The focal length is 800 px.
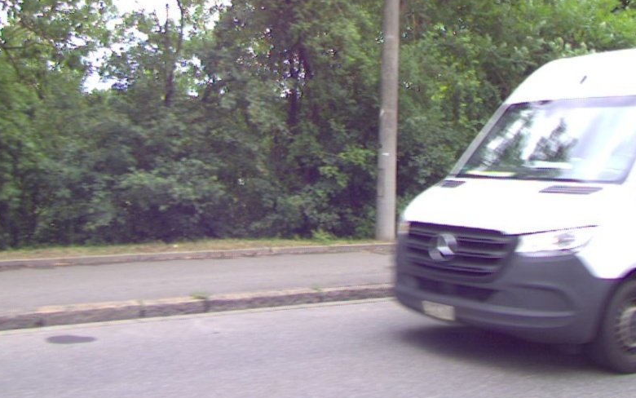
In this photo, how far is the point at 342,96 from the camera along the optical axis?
531 inches

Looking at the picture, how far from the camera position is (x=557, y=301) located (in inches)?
259

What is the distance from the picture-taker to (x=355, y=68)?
46.7 ft

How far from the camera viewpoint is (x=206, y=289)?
7947 mm

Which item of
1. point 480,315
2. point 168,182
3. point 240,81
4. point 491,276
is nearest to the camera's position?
point 491,276

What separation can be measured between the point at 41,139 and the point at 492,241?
7431 millimetres

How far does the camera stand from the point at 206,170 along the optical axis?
1120 centimetres

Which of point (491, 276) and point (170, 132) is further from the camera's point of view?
point (170, 132)

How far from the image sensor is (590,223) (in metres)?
6.52

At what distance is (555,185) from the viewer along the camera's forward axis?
23.2 feet

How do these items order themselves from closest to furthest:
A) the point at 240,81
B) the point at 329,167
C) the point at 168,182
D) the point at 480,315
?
the point at 480,315 → the point at 168,182 → the point at 240,81 → the point at 329,167

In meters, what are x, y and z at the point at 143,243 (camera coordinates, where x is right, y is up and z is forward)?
(-2.27, -0.56, 10.21)

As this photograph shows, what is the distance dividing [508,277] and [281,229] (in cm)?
693

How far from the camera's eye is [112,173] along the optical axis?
11252 millimetres

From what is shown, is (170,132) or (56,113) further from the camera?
(56,113)

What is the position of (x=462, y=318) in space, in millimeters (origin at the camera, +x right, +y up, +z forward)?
(1314, -1057, 7716)

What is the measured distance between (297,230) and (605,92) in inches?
258

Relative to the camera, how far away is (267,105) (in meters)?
11.9

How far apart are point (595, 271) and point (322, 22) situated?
23.3 feet

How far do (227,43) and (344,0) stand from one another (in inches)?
84.9

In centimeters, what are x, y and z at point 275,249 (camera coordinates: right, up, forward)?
(-60, -65, 1087)

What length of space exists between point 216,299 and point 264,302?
0.48 meters
